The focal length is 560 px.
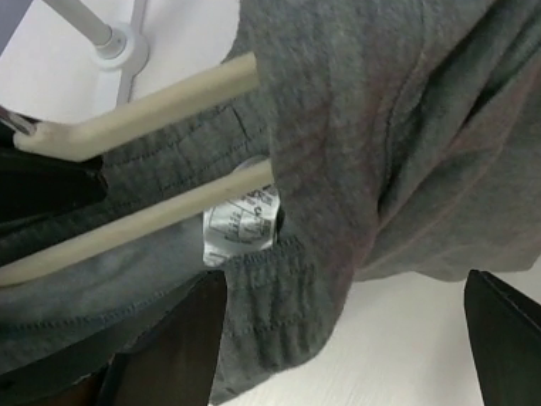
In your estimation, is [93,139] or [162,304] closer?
[162,304]

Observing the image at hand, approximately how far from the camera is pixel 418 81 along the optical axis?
15.4 centimetres

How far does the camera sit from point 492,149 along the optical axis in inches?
7.05

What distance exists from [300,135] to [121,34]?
53.4 centimetres

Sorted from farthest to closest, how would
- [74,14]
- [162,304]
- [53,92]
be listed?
1. [53,92]
2. [74,14]
3. [162,304]

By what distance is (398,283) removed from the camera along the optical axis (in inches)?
19.44

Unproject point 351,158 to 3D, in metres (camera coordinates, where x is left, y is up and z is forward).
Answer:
(-0.021, 0.011, 0.140)

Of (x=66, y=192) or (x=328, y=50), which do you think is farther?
(x=66, y=192)

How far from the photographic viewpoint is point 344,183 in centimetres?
14.4

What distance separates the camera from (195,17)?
63.3 centimetres

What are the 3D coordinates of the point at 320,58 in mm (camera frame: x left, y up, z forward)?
(-12, 34, 131)

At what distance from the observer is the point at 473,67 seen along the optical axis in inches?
6.22

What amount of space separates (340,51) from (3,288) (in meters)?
0.120

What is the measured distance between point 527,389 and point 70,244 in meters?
0.132

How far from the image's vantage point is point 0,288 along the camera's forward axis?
0.570 ft

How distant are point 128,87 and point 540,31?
53.4cm

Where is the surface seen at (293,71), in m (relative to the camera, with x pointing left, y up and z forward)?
(-0.006, 0.031, 0.131)

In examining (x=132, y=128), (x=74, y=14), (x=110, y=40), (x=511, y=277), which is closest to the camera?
(x=132, y=128)

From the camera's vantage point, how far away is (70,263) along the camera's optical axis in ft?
0.566

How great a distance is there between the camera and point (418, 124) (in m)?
0.160

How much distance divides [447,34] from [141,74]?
53.4cm

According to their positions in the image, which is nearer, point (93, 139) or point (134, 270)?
point (93, 139)
